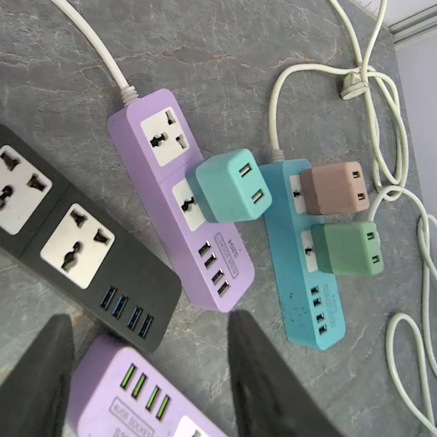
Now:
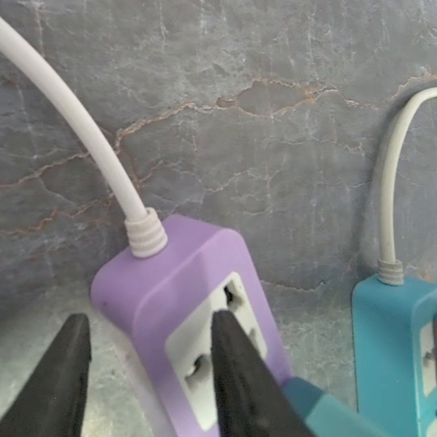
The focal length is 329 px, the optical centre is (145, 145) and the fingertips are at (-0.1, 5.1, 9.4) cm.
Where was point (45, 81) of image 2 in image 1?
[85, 28]
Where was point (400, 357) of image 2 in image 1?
[281, 194]
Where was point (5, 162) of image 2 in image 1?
[68, 63]
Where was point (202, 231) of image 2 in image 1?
[153, 91]
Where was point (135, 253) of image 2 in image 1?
[125, 104]
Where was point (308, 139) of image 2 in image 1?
[217, 80]
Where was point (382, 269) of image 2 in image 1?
[272, 155]
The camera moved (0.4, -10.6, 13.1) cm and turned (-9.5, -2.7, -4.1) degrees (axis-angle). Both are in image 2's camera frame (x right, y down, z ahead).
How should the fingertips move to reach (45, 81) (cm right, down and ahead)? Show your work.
Same point in image 1: (85, 28)
Lens distortion: small, but non-square pixels can throw off triangulation
Estimated depth ≈ 9.9 cm
Right of the camera = (x − centre x) × depth / focal length = (45 − 145) × 9.9 / 329 = -3.0 cm
Down from the camera = (y − centre y) × depth / focal length = (81 − 145) × 9.9 / 329 = -1.9 cm
From the fingertips = (right, down, depth) − fingertips = (-3.0, -1.9, 9.9) − (-0.1, 5.1, 9.4) = (-2.9, -7.0, 0.5) cm
Between the fingers? no
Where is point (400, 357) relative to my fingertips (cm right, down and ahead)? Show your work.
Same point in image 1: (281, 194)
Lens distortion: small
With the camera's turn undone = (281, 194) rotated by (9.5, 2.7, 4.1) degrees = (296, 150)
Shift in y = 150 − 357 = -207 px
Pixels from centre = 150 − 145 = 5 px
Depth = (focal length × move down − pixels from centre × move ahead) / shift = (329 × (-10.6) − 5 × 13.1) / (-207) = (-3487.4 − 65.5) / (-207) = -3552.9 / (-207) = 17.2 cm
Right of the camera ≈ 13.4 cm
Down from the camera ≈ 10.4 cm
From the fingertips = (right, down, depth) − fingertips = (13.4, 10.4, 17.2) − (-0.1, 5.1, 9.4) = (13.5, 5.3, 7.8) cm
Between the fingers? no
